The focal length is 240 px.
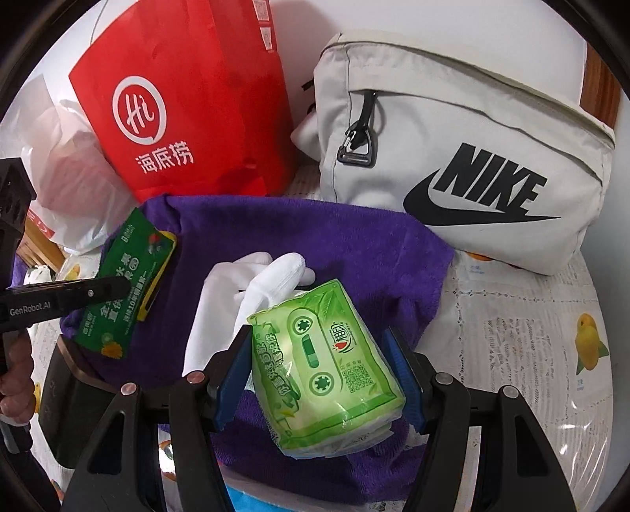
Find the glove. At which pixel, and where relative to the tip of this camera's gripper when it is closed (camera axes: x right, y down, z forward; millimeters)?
(252, 284), offset (-46, -26, 26)

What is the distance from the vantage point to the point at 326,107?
181mm

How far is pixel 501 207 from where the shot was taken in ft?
0.47

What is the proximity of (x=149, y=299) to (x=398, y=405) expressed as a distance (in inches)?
8.86

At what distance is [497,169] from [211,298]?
0.22 metres

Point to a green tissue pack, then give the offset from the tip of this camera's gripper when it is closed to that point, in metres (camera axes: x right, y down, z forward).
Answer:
(323, 362), offset (0.000, 0.001, -0.038)

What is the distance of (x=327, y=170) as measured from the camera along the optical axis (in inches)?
7.93

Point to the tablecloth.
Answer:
[532, 335]

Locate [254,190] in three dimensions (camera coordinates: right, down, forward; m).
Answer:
(-0.067, -0.078, 0.230)

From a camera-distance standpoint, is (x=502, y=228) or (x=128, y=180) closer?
(x=502, y=228)

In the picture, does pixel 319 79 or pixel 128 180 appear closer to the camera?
pixel 319 79

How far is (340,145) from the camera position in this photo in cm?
18.5

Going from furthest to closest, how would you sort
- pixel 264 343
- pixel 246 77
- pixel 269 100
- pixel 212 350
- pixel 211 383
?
pixel 269 100 > pixel 246 77 > pixel 212 350 > pixel 264 343 > pixel 211 383

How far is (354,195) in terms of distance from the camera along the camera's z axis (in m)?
0.20

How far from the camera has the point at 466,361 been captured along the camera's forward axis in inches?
5.78

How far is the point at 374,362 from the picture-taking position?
0.09 meters

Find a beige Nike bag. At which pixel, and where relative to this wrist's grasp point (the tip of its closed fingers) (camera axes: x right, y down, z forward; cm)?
(465, 158), offset (10.2, -11.5, 0.8)

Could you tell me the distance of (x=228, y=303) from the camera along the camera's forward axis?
148 mm

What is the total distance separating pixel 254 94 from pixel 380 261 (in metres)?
0.18

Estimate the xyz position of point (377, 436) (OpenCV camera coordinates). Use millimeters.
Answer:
(26, 77, 89)

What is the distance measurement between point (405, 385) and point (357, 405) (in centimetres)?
2.0
